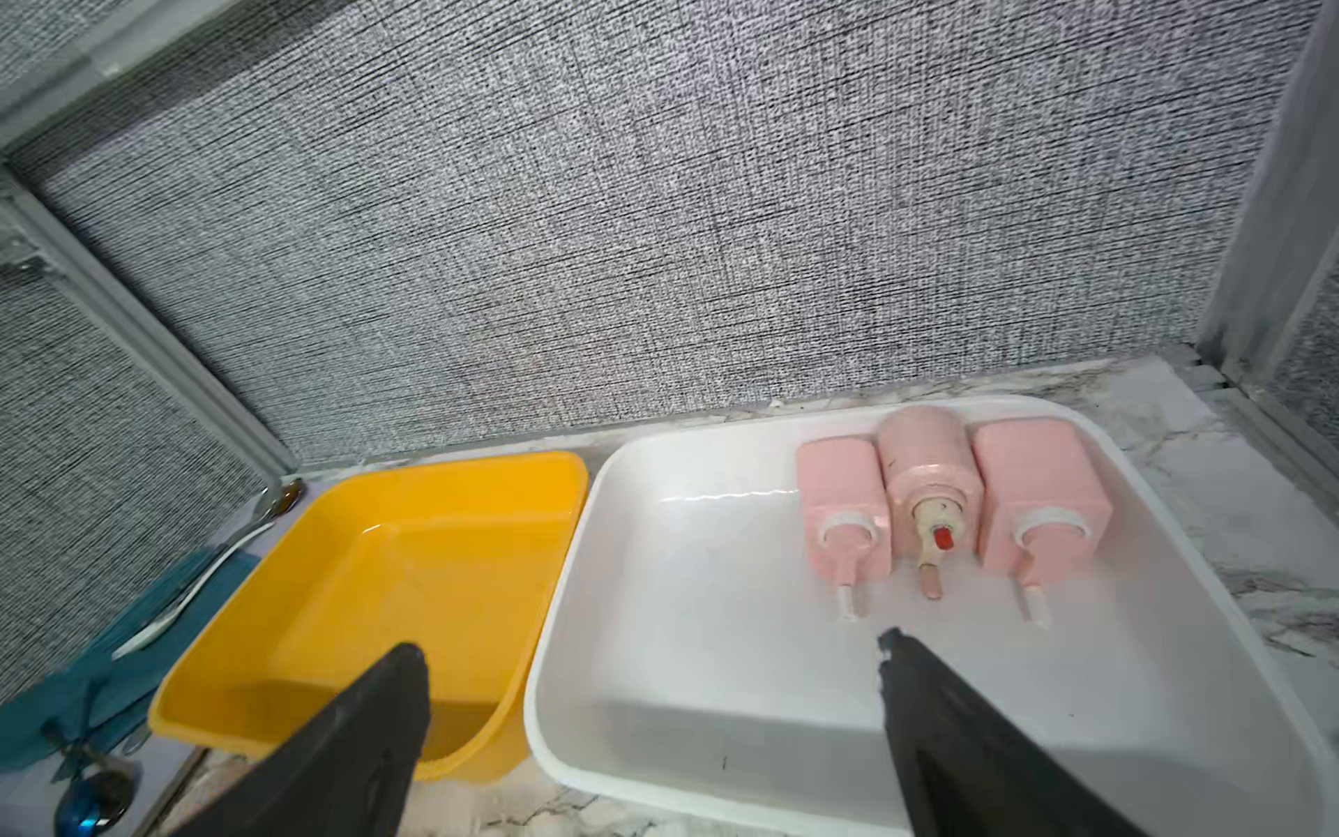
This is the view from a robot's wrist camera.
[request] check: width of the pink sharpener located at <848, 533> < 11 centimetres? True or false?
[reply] True.
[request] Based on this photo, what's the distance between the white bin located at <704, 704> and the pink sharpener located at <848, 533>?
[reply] Around 15.1 centimetres.
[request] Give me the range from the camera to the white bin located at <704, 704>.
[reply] Around 32.6 centimetres.
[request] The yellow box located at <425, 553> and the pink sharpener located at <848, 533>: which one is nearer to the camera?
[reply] The pink sharpener.
